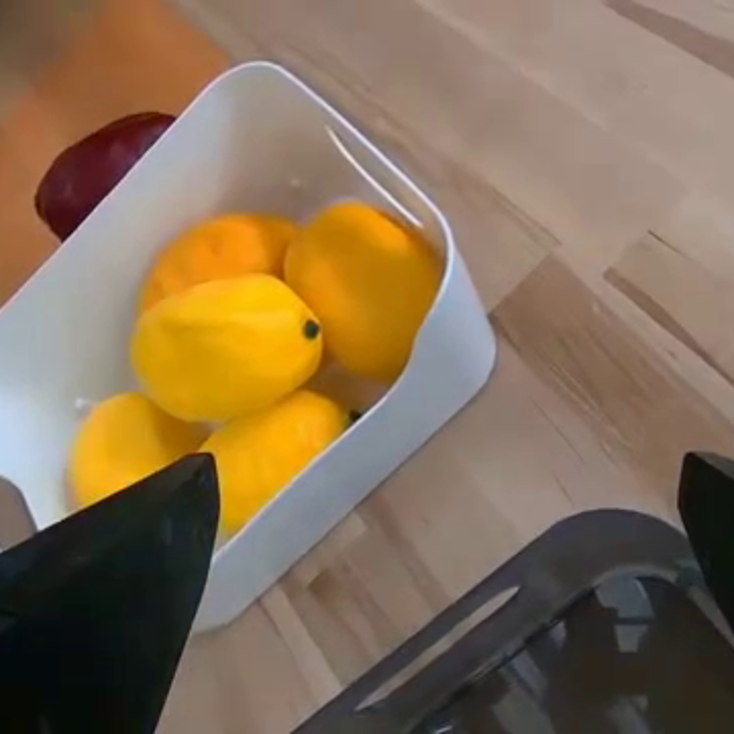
the yellow lemon at (227,347) depth from viewpoint ... 20.9 centimetres
the yellow lemon at (227,347) grasp width ... 4.4 centimetres
the yellow lemon at (227,347) tip-to-tip length ... 6.3 centimetres
